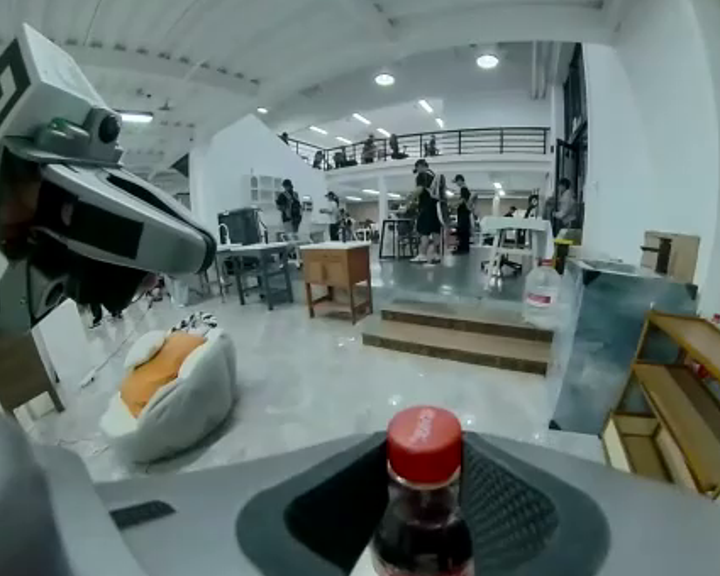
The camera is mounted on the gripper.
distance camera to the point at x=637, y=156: 1.002 m
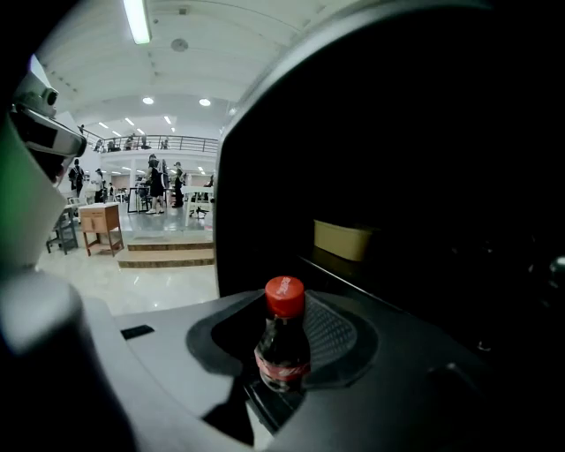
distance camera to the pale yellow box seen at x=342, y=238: 0.181 m
